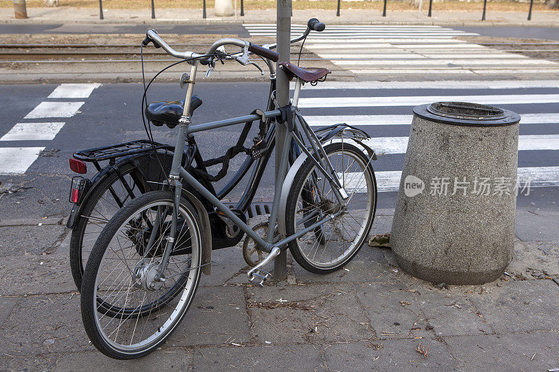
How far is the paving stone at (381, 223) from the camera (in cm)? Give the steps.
Endpoints: (385, 208), (379, 234)
True span ≈ 22.7 cm
Span in pixels = sqrt((385 - 379)^2 + (234 - 208)^2) = 27 px
Focal length ≈ 560 px
Depth = focal length * true span / span in pixels = 560 * 22.7 / 27 = 470.8 cm
